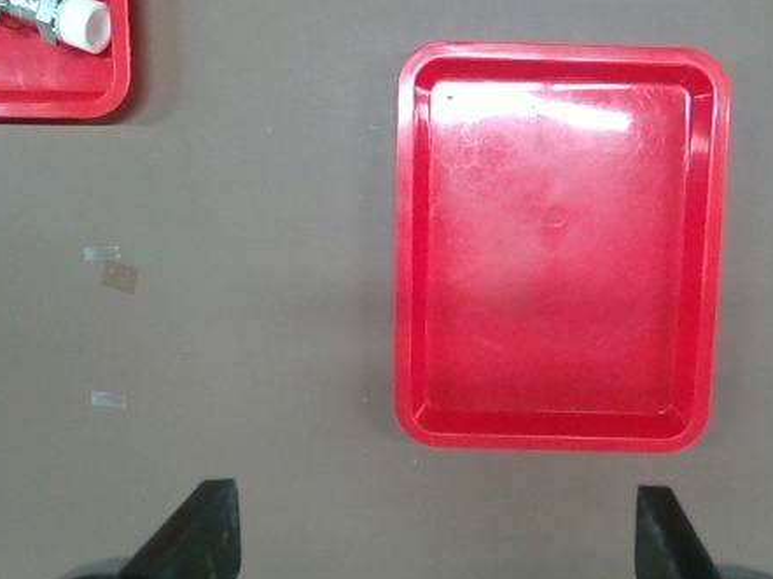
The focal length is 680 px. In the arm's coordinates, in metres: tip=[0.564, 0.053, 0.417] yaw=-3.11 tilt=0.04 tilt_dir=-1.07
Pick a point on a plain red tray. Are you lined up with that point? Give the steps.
Plain red tray: at (564, 167)
Where the gripper would land: (480, 282)
Gap right in the image ≈ 0.072 m
Gap up in the image ≈ 0.097 m
Image right, in the arm's axes = (cos(yaw), sin(yaw)) = (cos(-3.11), sin(-3.11)) = (-1.000, -0.032)
Image up, in the arm's axes = (-sin(yaw), cos(yaw)) = (0.032, -1.000)
Move = gap right · image right + gap up · image up = 0.072 · (-1.000, -0.032) + 0.097 · (0.032, -1.000) = (-0.069, -0.099) m
Target = tip + move = (0.564, 0.053) + (-0.069, -0.099) = (0.495, -0.046) m
Distance to move = √((-0.069)² + (-0.099)²) = 0.121 m
Lined up (within 0.02 m)? 0.121 ≥ 0.02, so no
